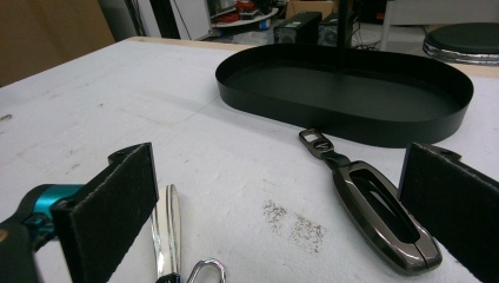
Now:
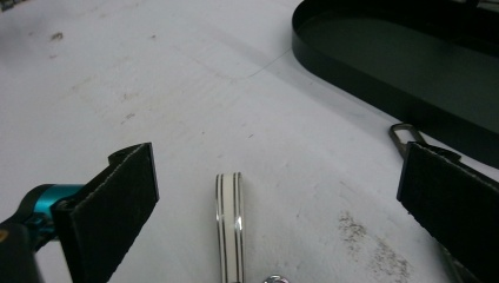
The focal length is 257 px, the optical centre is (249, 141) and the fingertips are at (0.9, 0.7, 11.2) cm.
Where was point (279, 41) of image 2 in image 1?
[209, 92]
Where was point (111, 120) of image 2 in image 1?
[55, 173]
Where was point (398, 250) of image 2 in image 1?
[313, 219]
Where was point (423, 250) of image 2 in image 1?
[332, 215]
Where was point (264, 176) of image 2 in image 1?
[198, 188]
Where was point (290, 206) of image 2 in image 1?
[221, 207]
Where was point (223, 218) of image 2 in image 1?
[158, 232]
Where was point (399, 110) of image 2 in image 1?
[306, 121]
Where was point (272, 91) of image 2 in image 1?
[204, 126]
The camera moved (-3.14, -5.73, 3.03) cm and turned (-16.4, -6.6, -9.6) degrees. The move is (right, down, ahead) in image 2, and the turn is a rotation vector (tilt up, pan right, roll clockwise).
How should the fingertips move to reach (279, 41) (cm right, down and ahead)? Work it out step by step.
Match in image 1: (209, 92)
Lens distortion: small
With the camera's turn undone = (209, 92) rotated by (16.4, 6.6, 9.6) degrees = (252, 6)
Shift in y = 6 - 41 = -35 px
Pixels from centre = 6 - 141 = -135 px
Depth = (focal length * move down - pixels from centre * move ahead) / shift = (257 * (-5.73) - (-135) * 3.03) / (-35) = (-1472.61 - (-409.05)) / (-35) = -1063.56 / (-35) = 30.4 cm
Right of the camera = (x - centre x) * depth / focal length = (279 - 249) * 30.4 / 257 = 3.5 cm
Down from the camera = (y - centre y) * depth / focal length = (41 - 141) * 30.4 / 257 = -11.8 cm
Offset = (right, down, depth) - fingertips = (3.5, -11.8, 30.4) - (0.9, 0.7, 11.2) = (2.6, -12.5, 19.2) cm
Between the fingers? no
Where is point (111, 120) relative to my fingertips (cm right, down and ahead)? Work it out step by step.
Match in image 1: (55, 173)
Lens distortion: small
With the camera's turn undone = (55, 173) rotated by (16.4, 6.6, 9.6) degrees = (98, 71)
Shift in y = 71 - 120 = -49 px
Pixels from centre = 71 - 141 = -70 px
Depth = (focal length * move down - pixels from centre * move ahead) / shift = (257 * (-5.73) - (-70) * 3.03) / (-49) = (-1472.61 - (-212.1)) / (-49) = -1260.51 / (-49) = 25.7 cm
Right of the camera = (x - centre x) * depth / focal length = (111 - 249) * 25.7 / 257 = -13.8 cm
Down from the camera = (y - centre y) * depth / focal length = (120 - 141) * 25.7 / 257 = -2.1 cm
Offset = (right, down, depth) - fingertips = (-13.8, -2.1, 25.7) - (0.9, 0.7, 11.2) = (-14.7, -2.8, 14.5) cm
Between the fingers? no
